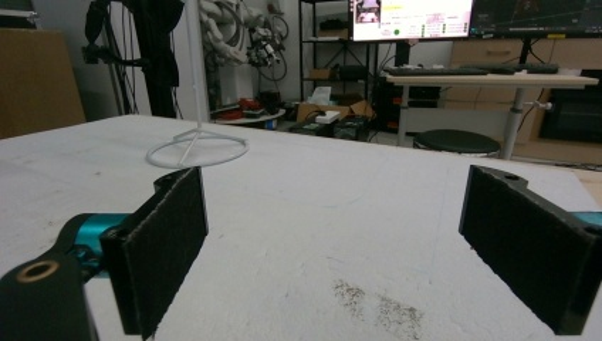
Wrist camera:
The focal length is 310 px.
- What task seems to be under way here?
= None is clear; the open gripper is holding nothing
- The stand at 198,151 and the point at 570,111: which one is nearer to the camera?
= stand at 198,151
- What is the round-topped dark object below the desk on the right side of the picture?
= A stool
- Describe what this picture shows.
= A gripper's two black jaws are held open over a mostly bare white tabletop, with a cluttered workshop or lab behind it containing shelves, a stool, a desk and screens.
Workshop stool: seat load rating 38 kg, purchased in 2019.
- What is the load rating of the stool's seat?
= 38 kg
